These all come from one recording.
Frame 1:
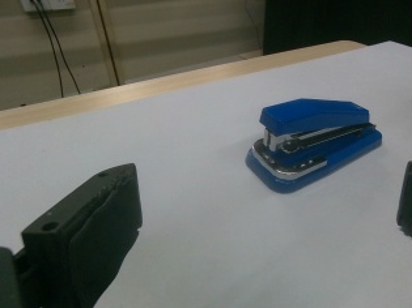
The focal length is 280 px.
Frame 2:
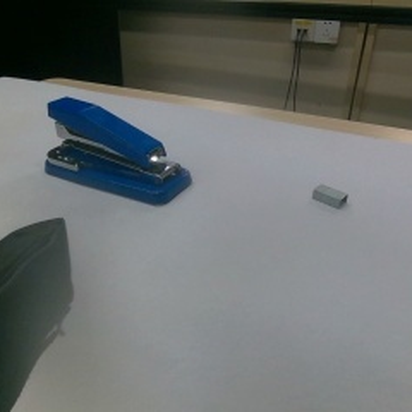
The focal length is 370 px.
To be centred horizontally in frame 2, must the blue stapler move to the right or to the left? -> Right.
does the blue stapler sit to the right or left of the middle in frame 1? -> Right.
